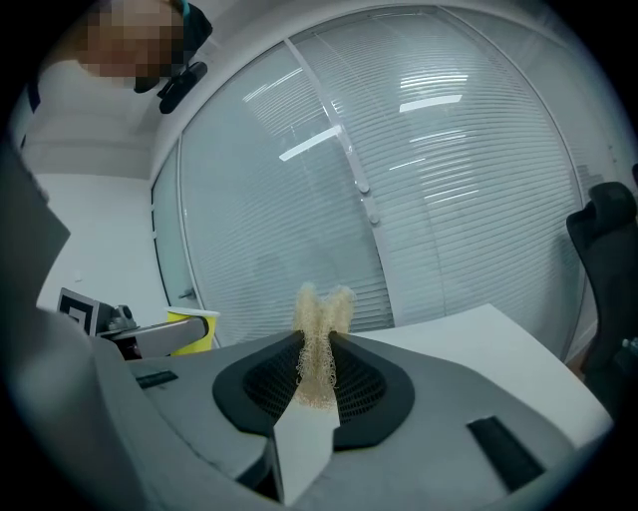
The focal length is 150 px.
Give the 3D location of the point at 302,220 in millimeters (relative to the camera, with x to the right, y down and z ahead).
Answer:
(-58, -114, 502)

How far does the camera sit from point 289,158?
48.7 cm

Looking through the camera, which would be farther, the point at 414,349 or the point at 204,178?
the point at 204,178

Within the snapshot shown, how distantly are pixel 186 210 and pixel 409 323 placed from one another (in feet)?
4.156

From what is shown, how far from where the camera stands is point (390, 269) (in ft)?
1.372

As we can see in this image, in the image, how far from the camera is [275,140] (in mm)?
495

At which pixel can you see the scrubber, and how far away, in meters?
(320,349), 0.100 meters

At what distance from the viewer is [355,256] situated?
462mm

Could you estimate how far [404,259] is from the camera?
0.404 m

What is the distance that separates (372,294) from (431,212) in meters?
0.305

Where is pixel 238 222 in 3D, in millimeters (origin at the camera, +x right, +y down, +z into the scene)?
(-349, -136, 598)

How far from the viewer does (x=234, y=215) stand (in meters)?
0.602

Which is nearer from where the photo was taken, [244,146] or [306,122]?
[306,122]

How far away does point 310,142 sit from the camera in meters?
0.454

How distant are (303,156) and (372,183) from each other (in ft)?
0.840

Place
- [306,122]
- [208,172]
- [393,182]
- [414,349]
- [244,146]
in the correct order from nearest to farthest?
1. [414,349]
2. [393,182]
3. [306,122]
4. [244,146]
5. [208,172]

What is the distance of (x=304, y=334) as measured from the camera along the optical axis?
0.104 meters

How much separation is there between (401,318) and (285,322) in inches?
17.23
